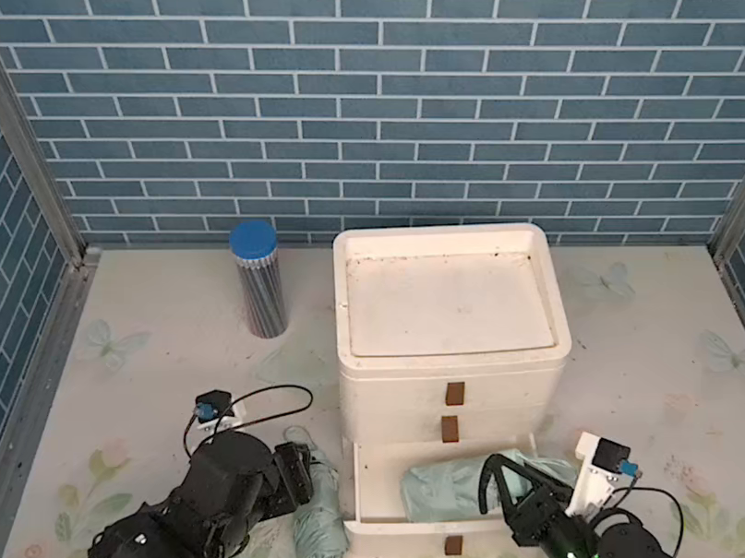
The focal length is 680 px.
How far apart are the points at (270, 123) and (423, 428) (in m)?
0.536
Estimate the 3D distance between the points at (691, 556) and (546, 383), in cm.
32.3
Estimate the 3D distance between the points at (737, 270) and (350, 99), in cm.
78.0
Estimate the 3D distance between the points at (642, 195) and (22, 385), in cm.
108.8
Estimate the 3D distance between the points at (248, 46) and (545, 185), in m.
0.537
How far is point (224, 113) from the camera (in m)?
1.060
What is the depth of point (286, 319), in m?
1.144
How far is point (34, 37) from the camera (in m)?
0.956
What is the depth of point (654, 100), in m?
1.049
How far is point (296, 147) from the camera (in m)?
1.108
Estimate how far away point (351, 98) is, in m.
1.034
